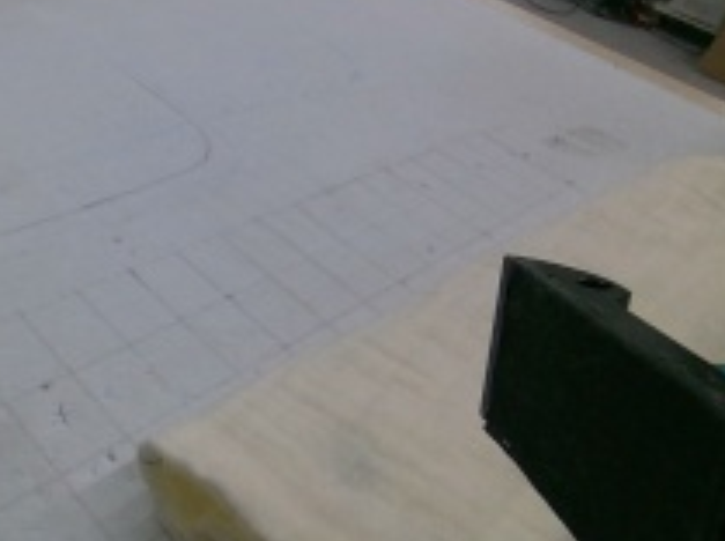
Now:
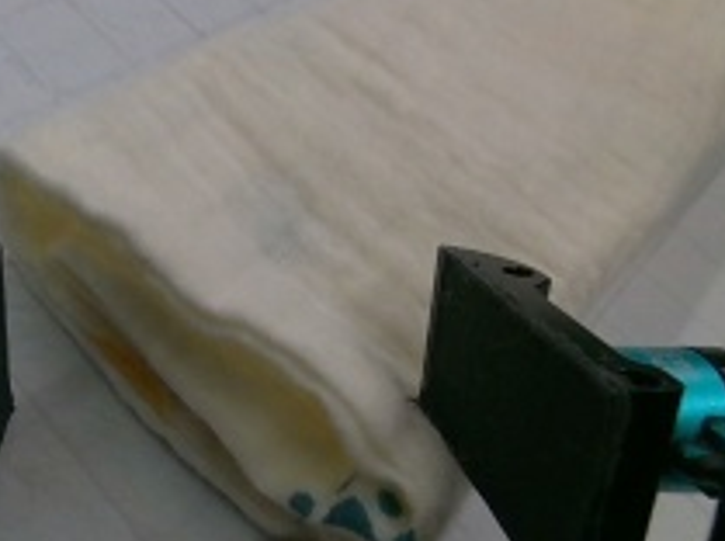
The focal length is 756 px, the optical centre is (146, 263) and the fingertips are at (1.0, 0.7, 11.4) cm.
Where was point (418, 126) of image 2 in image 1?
[446, 406]
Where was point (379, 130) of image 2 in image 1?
[418, 406]
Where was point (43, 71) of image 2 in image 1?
[174, 380]
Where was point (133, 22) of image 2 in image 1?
[234, 339]
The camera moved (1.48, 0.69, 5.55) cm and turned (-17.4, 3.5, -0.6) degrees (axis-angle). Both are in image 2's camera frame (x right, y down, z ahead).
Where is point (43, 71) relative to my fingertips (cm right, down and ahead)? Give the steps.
Match in image 1: (174, 380)
Lens distortion: small
With the camera's turn undone = (174, 380) rotated by (17.4, -3.5, 0.6) degrees = (127, 149)
Disparity in x = 127 - 43 = 84 px
Pixels from centre = 127 - 146 = -19 px
Depth = (focal length · move right - pixels from centre · move ahead) / disparity = (756 · 1.48 - (-19) · 5.55) / 84 = (1118.88 - (-105.45)) / 84 = 1224.33 / 84 = 14.6 cm
Right of the camera = (x - centre x) · depth / focal length = (43 - 146) · 14.6 / 756 = -2.0 cm
Down from the camera = (y - centre y) · depth / focal length = (71 - 263) · 14.6 / 756 = -3.7 cm
From the fingertips = (right, down, depth) - fingertips = (-2.0, -3.7, 14.6) - (1.0, 0.7, 11.4) = (-3.0, -4.4, 3.2) cm
Would closing now pinch that exact spot? no
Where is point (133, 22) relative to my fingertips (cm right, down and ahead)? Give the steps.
Match in image 1: (234, 339)
Lens distortion: small
With the camera's turn undone = (234, 339) rotated by (17.4, -3.5, 0.6) degrees = (189, 108)
Disparity in y = 108 - 22 = 86 px
Pixels from centre = 108 - 263 = -155 px
Depth = (focal length · move down - pixels from centre · move ahead) / disparity = (756 · 0.69 - (-155) · 5.55) / 86 = (521.64 - (-860.25)) / 86 = 1381.89 / 86 = 16.1 cm
Right of the camera = (x - centre x) · depth / focal length = (133 - 146) · 16.1 / 756 = -0.3 cm
Down from the camera = (y - centre y) · depth / focal length = (22 - 263) · 16.1 / 756 = -5.1 cm
From the fingertips = (right, down, depth) - fingertips = (-0.3, -5.1, 16.1) - (1.0, 0.7, 11.4) = (-1.3, -5.8, 4.7) cm
Would closing now pinch that exact spot? no
